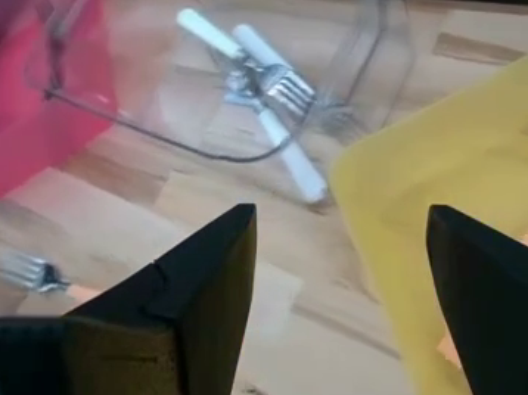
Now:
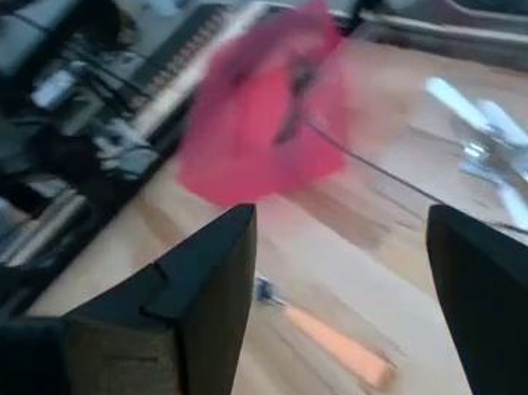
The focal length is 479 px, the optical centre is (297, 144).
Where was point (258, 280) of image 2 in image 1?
[40, 265]
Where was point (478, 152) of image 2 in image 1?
[238, 80]
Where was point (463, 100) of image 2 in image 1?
[214, 29]
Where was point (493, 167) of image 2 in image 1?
[253, 92]
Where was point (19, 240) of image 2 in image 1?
out of view
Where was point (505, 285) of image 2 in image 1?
on the gripper
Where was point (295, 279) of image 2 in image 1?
[76, 254]
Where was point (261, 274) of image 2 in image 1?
[40, 258]
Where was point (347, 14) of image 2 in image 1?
out of view
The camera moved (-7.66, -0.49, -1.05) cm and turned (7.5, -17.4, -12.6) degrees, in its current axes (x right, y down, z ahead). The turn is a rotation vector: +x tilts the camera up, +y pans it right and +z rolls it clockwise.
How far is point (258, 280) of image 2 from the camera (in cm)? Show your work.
Match in image 1: (40, 265)
Lens distortion: small
With the camera's turn undone = (40, 265) rotated by (-7.5, 17.4, 12.6) degrees = (175, 276)
Disparity in x = 175 − 258 = -83 px
Pixels from centre = 175 − 297 = -122 px
Depth = (focal length × move right − pixels from centre × move ahead) / disparity = (479 × (-7.66) − (-122) × (-1.05)) / (-83) = (-3669.14 − 128.1) / (-83) = -3797.24 / (-83) = 45.7 cm
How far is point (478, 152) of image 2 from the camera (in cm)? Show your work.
Match in image 1: (238, 80)
Lens distortion: small
With the camera's turn undone = (238, 80) rotated by (-7.5, 17.4, 12.6) degrees = (392, 147)
Disparity in x = 392 − 478 = -86 px
Pixels from centre = 392 − 297 = 95 px
Depth = (focal length × move right − pixels from centre × move ahead) / disparity = (479 × (-7.66) − 95 × (-1.05)) / (-86) = (-3669.14 − (-99.75)) / (-86) = -3569.39 / (-86) = 41.5 cm
